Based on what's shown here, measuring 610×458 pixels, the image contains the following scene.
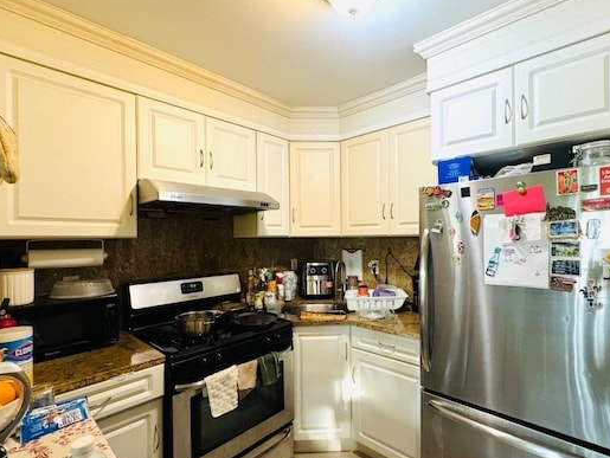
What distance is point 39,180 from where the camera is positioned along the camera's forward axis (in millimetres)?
1469

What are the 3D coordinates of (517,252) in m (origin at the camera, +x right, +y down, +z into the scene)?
(0.83, 0.09, 1.22)

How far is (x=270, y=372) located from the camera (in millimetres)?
1818

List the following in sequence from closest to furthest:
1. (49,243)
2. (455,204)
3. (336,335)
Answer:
(455,204) < (49,243) < (336,335)

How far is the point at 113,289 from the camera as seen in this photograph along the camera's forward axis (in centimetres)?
174

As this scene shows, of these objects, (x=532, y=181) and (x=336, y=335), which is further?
(x=336, y=335)

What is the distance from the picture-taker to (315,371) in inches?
81.7

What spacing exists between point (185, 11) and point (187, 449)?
6.53ft

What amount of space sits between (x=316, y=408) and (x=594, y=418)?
1.47 metres

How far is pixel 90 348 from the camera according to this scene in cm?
158

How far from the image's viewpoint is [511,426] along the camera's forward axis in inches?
48.3

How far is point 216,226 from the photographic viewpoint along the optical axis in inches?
97.2

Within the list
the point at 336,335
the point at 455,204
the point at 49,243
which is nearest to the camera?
the point at 455,204

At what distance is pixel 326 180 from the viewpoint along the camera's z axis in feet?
8.26

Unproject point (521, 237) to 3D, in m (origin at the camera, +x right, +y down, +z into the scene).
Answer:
(0.84, 0.03, 1.21)

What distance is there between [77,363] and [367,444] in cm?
167

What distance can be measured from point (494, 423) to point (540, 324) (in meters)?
0.46

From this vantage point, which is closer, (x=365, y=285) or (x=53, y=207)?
(x=53, y=207)

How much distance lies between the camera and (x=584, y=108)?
126 cm

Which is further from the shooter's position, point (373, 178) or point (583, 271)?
point (373, 178)

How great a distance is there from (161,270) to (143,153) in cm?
78

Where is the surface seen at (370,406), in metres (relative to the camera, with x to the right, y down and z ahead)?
(0.41, 1.11, 1.96)

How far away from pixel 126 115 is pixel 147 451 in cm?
162
